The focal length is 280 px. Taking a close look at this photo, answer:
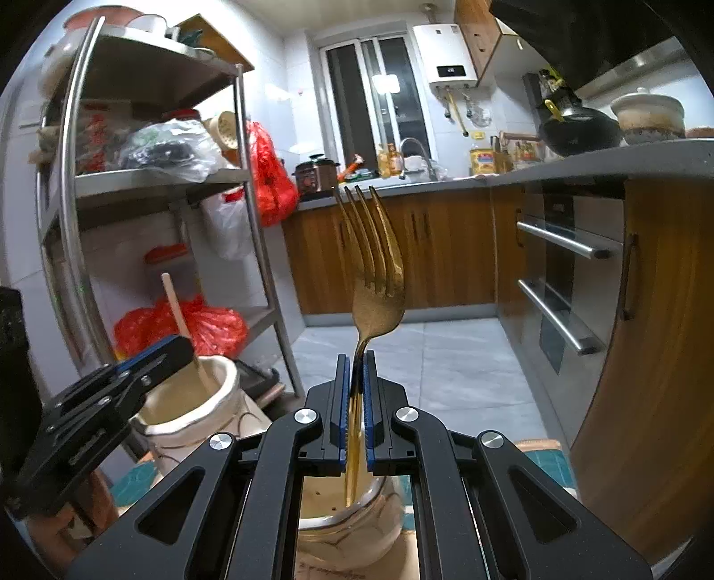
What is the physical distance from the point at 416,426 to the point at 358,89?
2373mm

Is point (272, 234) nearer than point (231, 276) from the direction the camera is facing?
No

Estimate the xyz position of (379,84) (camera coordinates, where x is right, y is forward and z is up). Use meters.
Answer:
(0.173, 1.706, 1.663)

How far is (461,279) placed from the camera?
1.43 metres

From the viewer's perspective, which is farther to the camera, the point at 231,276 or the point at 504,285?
the point at 504,285

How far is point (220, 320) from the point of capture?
2.005 feet

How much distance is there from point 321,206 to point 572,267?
126.4cm

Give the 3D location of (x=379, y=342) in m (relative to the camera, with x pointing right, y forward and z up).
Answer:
(0.117, 1.459, -0.259)

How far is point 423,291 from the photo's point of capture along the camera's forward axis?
1.51 meters

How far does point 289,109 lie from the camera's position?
165.3cm

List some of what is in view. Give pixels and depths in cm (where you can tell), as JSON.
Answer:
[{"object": "gold fork", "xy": [377, 277]}, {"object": "steel shelf rack", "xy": [246, 180], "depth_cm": 69.1}]

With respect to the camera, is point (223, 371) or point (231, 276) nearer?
point (223, 371)

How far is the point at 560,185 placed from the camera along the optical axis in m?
0.52

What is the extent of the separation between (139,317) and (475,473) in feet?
2.39

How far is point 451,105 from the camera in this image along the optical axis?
60.01 inches

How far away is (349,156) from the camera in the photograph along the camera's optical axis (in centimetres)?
197.5

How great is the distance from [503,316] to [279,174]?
1374 millimetres

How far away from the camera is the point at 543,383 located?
28.41 inches
